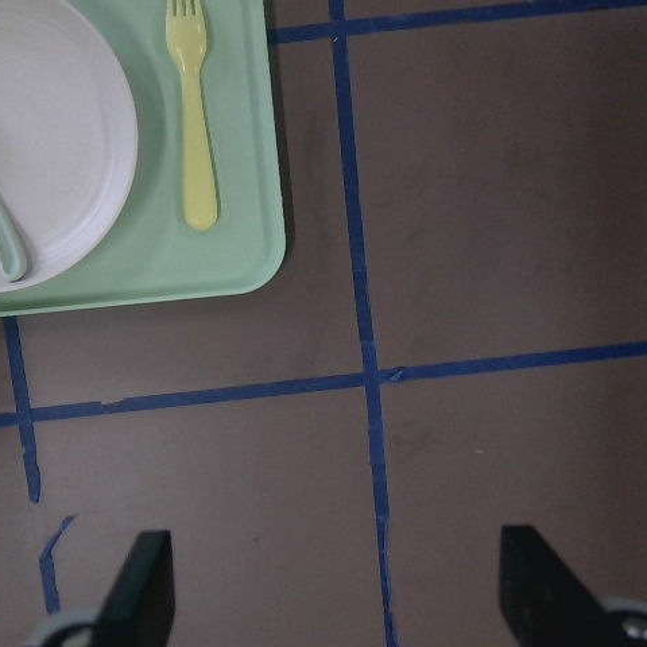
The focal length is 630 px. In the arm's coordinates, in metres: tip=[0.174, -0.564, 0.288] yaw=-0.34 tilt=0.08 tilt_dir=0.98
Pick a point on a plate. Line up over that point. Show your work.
Plate: at (46, 86)
Where the gripper would land: (300, 395)
Gap right in the image ≈ -0.165 m
Gap up in the image ≈ 0.212 m
Image right, in the arm's axes = (cos(yaw), sin(yaw)) = (cos(-0.34), sin(-0.34)) = (0.943, -0.333)
Image up, in the arm's axes = (-sin(yaw), cos(yaw)) = (0.333, 0.943)
Move = gap right × image right + gap up × image up = -0.165 × (0.943, -0.333) + 0.212 × (0.333, 0.943) = (-0.085, 0.255) m
Goal = tip + move = (0.174, -0.564) + (-0.085, 0.255) = (0.089, -0.309) m
Distance to move = √((-0.085)² + 0.255²) = 0.269 m
Lined up already (within 0.02 m)? 0.269 ≥ 0.02, so no
